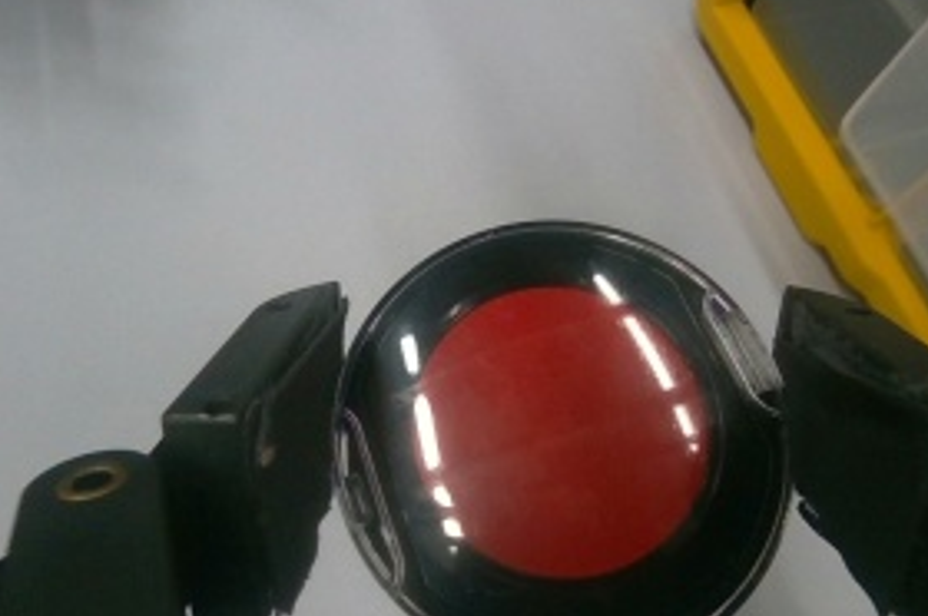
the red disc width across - 0.033 m
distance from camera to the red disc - 0.081 m
